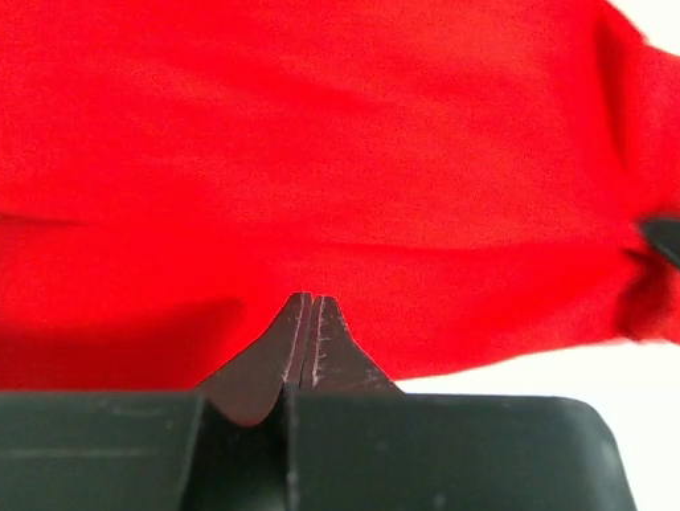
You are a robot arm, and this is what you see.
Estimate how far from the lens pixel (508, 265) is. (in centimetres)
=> 26.8 centimetres
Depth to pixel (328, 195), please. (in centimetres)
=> 19.3 centimetres
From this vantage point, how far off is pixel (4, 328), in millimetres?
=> 136 millimetres
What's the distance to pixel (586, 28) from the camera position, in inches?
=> 10.8 inches
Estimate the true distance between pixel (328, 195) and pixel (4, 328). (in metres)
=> 0.111 metres
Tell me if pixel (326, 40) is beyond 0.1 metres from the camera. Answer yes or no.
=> yes
